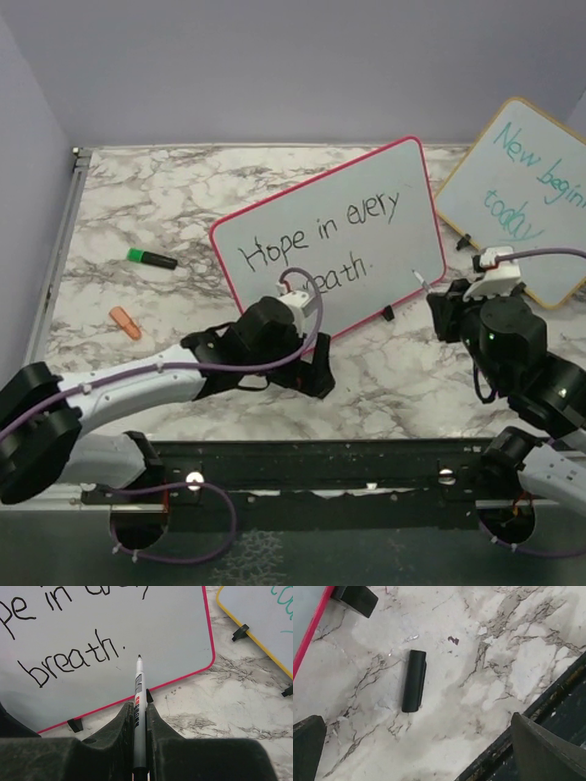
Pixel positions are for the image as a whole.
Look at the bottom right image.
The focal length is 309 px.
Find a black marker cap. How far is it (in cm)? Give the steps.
Location: (414, 680)
Opposite edges: (410, 712), (418, 650)
Size in pixels = sqrt((418 - 410)**2 + (712 - 650)**2) = 63 px
Real size ~ 4.1 cm
Depth = focal length * real size / size in pixels = 309 * 4.1 / 63 = 20.1 cm
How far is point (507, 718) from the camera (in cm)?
25.9
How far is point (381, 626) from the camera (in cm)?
19.6
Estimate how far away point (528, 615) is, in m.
0.251
